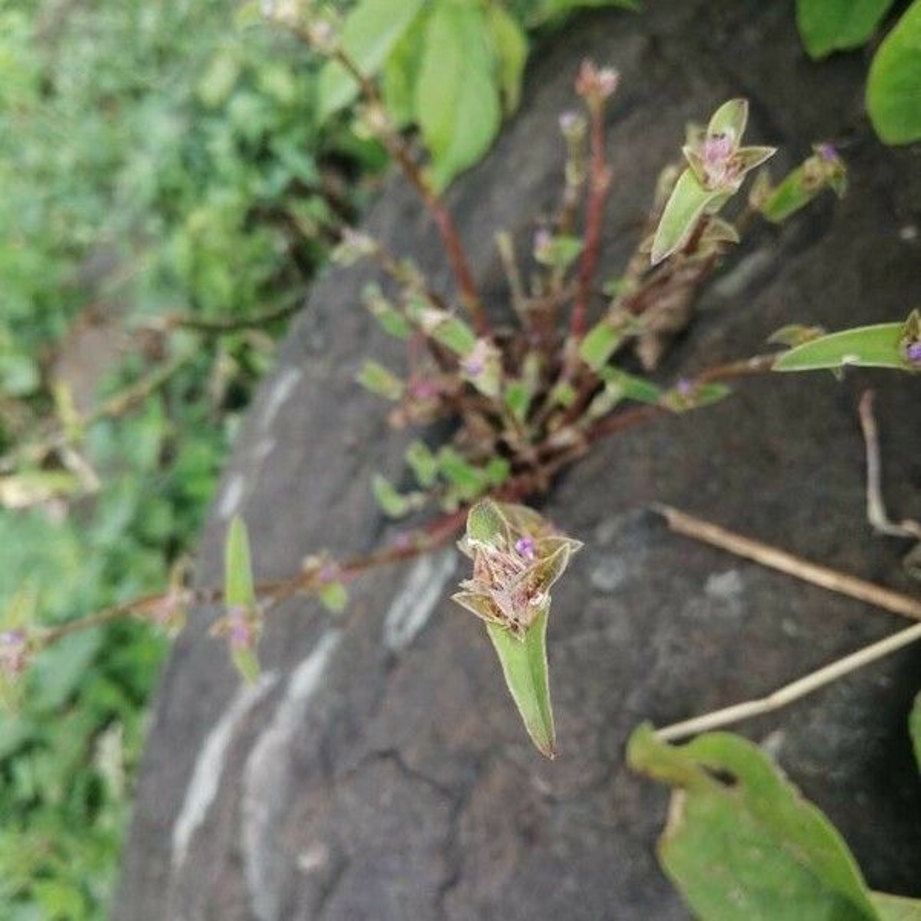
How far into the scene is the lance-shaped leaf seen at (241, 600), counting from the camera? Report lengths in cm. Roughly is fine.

Close to 33 cm.

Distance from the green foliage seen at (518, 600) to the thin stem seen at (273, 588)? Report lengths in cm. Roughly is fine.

Estimated: 11 cm.

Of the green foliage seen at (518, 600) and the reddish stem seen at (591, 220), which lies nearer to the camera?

Closer: the green foliage

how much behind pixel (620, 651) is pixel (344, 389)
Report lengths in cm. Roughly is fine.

I'd say 10 cm.

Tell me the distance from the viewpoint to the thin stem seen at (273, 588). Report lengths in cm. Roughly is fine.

Around 35 cm.

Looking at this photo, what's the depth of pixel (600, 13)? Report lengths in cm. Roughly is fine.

About 43 cm.

